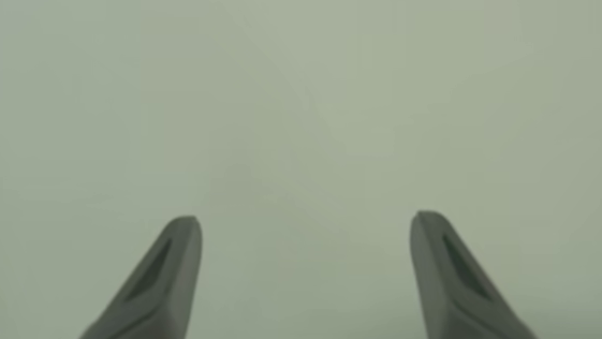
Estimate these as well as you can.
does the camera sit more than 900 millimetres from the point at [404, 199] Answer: No.
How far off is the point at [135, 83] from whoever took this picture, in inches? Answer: It's 13.9 inches away.
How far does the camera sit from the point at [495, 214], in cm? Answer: Roughly 37.1 centimetres.
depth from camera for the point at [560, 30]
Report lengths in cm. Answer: Looks like 32.3 centimetres.
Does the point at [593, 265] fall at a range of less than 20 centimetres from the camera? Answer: No.
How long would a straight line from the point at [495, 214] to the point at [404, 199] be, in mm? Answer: 63 millimetres or so.
